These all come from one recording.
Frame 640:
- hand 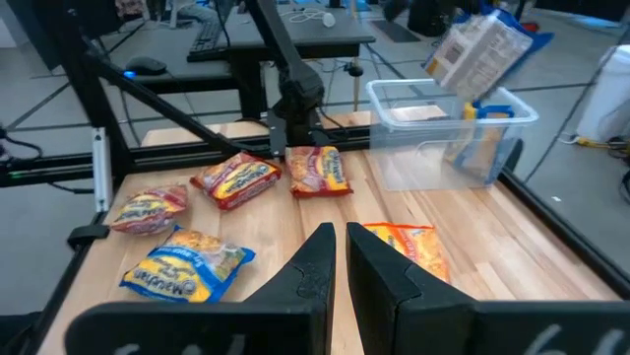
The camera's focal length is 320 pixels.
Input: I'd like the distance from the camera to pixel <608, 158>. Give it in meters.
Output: 2.14 m.
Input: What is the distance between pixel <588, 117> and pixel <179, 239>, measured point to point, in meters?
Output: 2.87 m.
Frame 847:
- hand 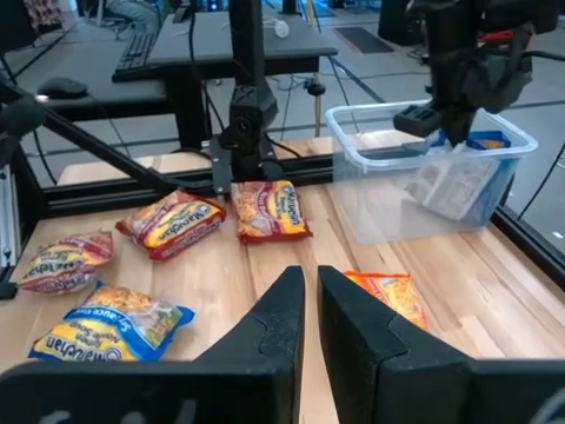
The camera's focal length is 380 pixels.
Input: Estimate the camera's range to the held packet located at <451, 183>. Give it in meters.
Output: 0.53 m.
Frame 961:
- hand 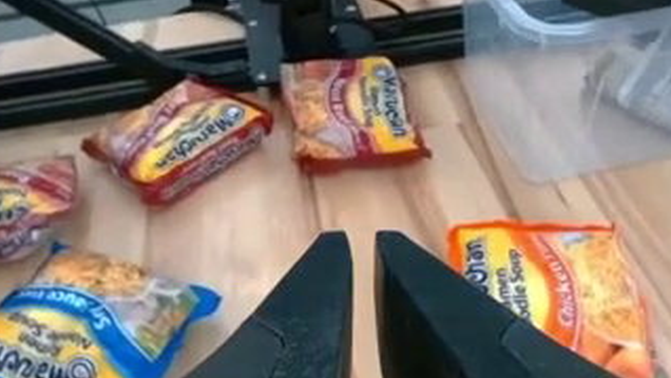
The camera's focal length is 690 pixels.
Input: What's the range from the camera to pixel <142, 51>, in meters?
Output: 0.63 m.
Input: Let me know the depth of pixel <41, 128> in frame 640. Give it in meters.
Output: 2.62 m.
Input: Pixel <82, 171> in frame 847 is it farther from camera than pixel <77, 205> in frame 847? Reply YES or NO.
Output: YES.
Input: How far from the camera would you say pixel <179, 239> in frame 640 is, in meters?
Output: 0.45 m.
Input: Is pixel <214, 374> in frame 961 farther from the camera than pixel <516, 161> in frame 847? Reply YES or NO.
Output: NO.
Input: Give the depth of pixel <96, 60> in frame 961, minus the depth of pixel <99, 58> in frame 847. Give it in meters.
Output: -0.46 m.
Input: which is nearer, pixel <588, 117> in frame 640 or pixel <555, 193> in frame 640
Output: Pixel <555, 193> in frame 640.
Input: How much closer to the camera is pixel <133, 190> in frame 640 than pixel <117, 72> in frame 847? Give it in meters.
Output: 0.40 m.
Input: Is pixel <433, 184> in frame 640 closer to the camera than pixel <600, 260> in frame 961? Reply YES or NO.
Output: NO.
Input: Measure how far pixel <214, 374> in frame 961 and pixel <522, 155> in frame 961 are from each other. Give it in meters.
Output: 0.52 m.
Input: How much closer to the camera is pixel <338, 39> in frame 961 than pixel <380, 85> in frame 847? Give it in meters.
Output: 2.87 m.
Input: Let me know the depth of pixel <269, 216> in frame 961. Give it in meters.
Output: 0.54 m.
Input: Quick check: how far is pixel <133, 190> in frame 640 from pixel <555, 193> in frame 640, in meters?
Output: 2.17 m.
